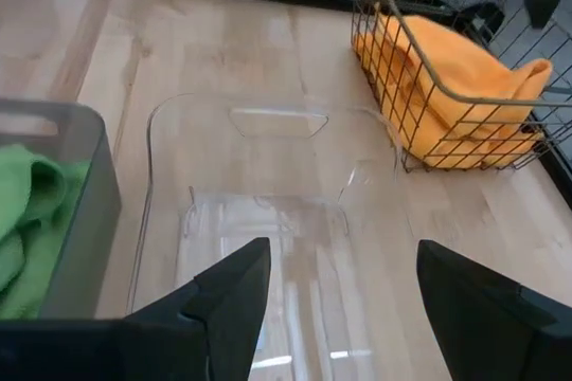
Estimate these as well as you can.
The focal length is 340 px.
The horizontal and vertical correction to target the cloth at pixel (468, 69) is 6.4 in to the right and 2.0 in up.
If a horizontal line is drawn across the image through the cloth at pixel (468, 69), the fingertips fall below it.
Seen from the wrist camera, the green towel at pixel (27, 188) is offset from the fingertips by 6.9 in to the left.
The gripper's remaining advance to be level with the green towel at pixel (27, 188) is 3.4 in.
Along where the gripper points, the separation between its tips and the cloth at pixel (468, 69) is 12.5 in.
